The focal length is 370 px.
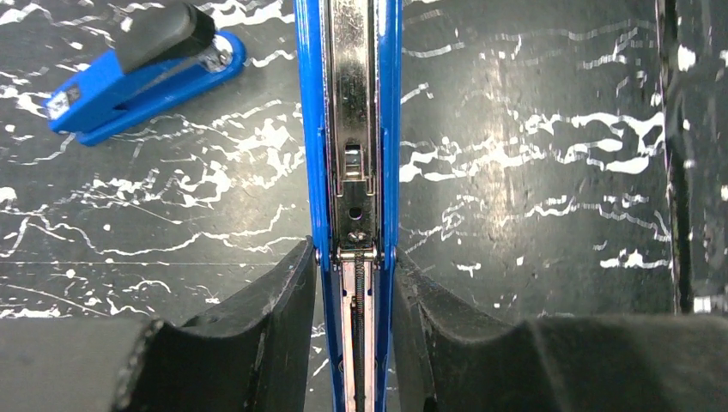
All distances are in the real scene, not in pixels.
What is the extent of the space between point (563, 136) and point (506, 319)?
133 mm

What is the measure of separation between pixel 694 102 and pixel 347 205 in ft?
0.885

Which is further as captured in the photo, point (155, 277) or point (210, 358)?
point (155, 277)

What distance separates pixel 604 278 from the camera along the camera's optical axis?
24.8 centimetres

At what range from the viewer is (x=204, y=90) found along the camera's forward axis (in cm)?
28.7

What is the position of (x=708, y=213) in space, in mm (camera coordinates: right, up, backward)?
(232, -2, -242)

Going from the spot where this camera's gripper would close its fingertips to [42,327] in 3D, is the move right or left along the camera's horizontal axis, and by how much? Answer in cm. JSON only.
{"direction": "left", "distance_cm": 2.6}

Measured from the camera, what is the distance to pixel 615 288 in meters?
0.247

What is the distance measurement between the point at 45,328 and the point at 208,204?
0.875 ft

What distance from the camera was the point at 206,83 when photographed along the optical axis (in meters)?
0.282

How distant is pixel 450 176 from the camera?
26.4 cm

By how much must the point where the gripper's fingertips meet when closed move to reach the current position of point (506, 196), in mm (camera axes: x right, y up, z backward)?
(107, 26, -109)

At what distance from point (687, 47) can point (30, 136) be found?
503 mm

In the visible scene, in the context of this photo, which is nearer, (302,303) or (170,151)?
(302,303)

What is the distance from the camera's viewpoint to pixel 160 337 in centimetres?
3.9

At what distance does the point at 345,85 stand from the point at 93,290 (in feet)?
0.975

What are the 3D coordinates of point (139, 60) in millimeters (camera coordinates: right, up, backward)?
(-141, 97, -238)

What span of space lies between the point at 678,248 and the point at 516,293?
11.0 cm

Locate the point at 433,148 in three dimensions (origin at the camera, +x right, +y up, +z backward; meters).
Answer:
(0.055, 0.044, -0.266)

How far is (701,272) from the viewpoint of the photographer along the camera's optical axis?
24.1 cm

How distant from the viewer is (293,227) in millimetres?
276

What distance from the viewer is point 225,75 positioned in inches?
11.11

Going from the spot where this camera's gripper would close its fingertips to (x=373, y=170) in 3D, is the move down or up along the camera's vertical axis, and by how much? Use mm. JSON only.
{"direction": "up", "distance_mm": 30}

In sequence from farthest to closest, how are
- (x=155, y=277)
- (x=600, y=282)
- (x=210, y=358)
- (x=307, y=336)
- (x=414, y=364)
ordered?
(x=155, y=277)
(x=600, y=282)
(x=307, y=336)
(x=414, y=364)
(x=210, y=358)

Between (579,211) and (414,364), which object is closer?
(414,364)

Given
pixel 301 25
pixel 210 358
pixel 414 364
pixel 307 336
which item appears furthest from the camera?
pixel 307 336

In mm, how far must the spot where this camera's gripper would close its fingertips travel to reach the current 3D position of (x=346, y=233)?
26
